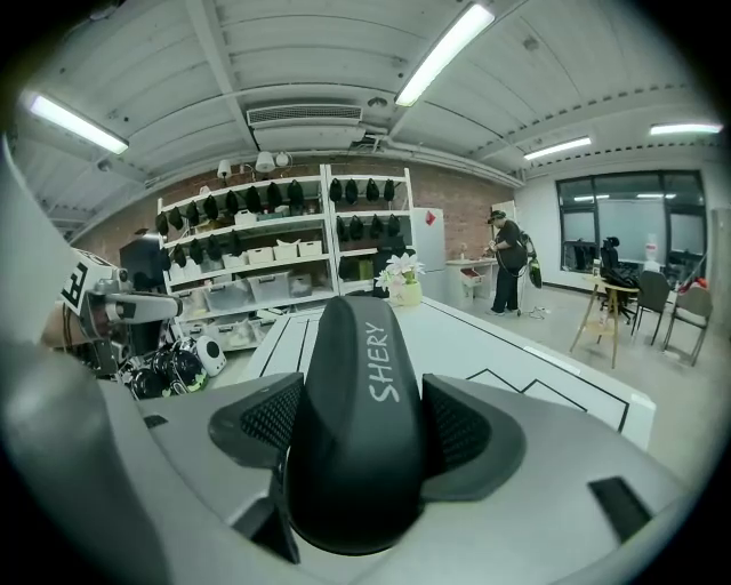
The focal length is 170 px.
Find which of the point at (x=446, y=341) and the point at (x=460, y=245) lies farther from the camera. Format: JSON
Answer: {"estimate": "point at (x=460, y=245)"}
depth of the point at (x=259, y=199)
(Unit: m) Format: JSON
Answer: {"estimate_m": 1.46}
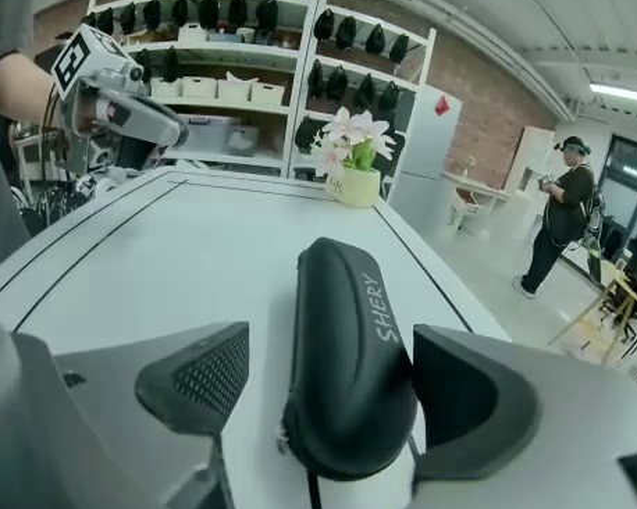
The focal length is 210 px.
Find which of the point at (x=212, y=194) and the point at (x=415, y=294) lies farther from the camera. Format: JSON
Answer: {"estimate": "point at (x=212, y=194)"}
depth of the point at (x=149, y=298)
(Unit: m) Format: JSON
Answer: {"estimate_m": 0.16}
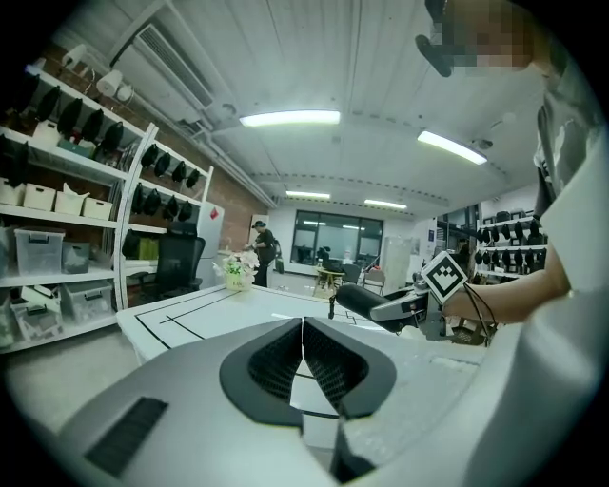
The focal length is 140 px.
Find which of the point at (x=322, y=304) and the point at (x=210, y=247) lies farther from the camera. Format: JSON
Answer: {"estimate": "point at (x=210, y=247)"}
depth of the point at (x=328, y=125)
(Unit: m) Format: JSON
Answer: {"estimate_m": 1.77}
